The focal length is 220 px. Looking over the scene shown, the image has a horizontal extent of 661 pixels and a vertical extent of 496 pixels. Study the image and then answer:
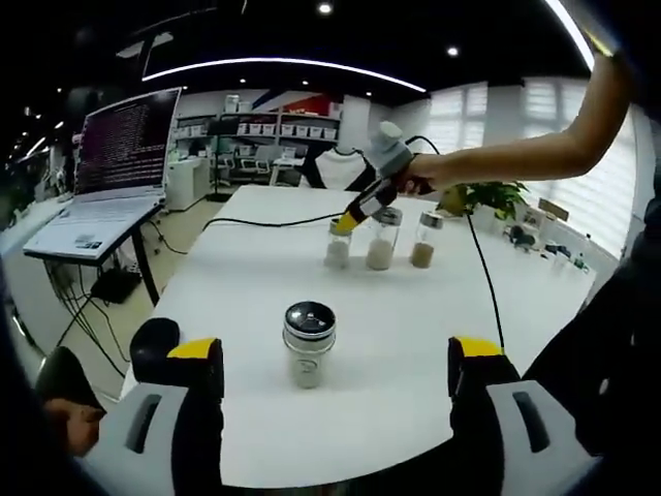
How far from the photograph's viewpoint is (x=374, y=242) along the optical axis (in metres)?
0.44

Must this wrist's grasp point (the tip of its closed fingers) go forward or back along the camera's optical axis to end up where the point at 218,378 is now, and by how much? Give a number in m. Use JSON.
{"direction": "back", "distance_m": 0.050}

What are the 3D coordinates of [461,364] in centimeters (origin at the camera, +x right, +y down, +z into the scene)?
(5.7, 5.4, 7.7)

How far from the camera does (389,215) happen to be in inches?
15.83

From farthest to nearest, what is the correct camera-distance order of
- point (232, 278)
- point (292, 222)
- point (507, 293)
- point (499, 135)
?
1. point (499, 135)
2. point (292, 222)
3. point (507, 293)
4. point (232, 278)

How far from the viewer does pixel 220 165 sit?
3.81 m

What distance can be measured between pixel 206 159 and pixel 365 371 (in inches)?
162.11

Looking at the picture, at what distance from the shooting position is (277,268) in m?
0.40

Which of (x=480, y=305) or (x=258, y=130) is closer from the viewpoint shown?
(x=480, y=305)

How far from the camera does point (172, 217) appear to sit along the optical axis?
2421 millimetres

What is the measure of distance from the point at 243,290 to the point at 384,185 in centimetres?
28.0

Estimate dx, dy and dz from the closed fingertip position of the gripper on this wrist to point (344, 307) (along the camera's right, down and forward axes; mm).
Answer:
(13, 43, 201)

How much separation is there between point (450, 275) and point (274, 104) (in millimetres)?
5226

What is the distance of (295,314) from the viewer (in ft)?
0.57

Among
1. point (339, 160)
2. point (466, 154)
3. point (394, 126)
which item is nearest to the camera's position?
point (466, 154)

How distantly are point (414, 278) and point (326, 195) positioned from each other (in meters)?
0.72

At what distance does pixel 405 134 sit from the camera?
4324 millimetres

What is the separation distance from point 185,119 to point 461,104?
18.976 ft

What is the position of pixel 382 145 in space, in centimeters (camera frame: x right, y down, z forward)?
(6.8, -15.2, 29.7)

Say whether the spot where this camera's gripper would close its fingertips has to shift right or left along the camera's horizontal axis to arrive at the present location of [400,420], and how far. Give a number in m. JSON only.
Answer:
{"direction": "right", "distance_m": 0.066}

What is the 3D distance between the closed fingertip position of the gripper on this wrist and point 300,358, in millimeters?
69

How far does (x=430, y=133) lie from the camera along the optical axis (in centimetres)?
351.5

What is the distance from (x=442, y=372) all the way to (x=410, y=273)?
0.25 metres

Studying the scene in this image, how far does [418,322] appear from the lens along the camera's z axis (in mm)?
305

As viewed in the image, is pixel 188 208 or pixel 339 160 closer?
pixel 339 160

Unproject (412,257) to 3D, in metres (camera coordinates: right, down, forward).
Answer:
(0.175, 0.027, 0.488)
